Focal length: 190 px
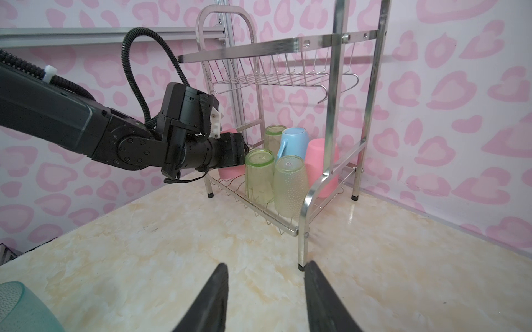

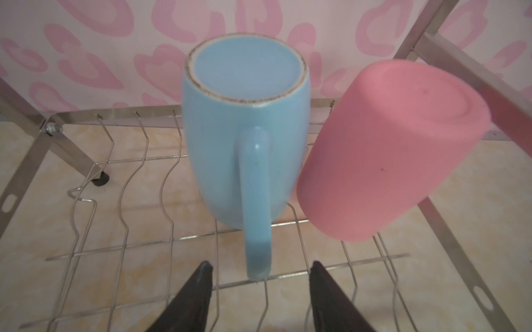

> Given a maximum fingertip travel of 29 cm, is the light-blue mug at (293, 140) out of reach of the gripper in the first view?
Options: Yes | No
Yes
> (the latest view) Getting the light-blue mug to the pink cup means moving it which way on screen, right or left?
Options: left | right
right
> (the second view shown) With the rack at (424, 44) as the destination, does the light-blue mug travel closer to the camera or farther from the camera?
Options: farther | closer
farther
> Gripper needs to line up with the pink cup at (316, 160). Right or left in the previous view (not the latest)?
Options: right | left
right
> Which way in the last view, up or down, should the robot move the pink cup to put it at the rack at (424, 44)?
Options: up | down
up
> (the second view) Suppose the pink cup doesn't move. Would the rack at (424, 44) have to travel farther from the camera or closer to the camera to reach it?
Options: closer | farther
closer
